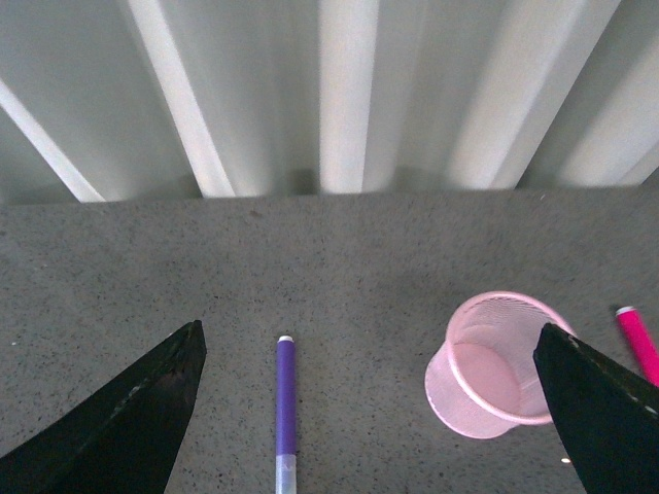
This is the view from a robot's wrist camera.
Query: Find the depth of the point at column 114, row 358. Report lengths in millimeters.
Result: From the viewpoint of this photo, the point at column 114, row 358 is 366mm away.
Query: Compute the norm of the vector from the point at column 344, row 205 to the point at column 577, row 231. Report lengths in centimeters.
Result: As the crow flies, the point at column 344, row 205 to the point at column 577, row 231 is 25.7cm.
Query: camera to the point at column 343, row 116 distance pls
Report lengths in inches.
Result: Measured from the camera, the point at column 343, row 116 is 15.2in away.
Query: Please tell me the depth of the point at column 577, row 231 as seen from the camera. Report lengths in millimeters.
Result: The point at column 577, row 231 lies at roughly 448mm from the camera.
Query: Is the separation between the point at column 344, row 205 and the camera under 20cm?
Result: No.
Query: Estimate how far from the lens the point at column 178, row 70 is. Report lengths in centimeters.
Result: Measured from the camera, the point at column 178, row 70 is 33.2cm away.
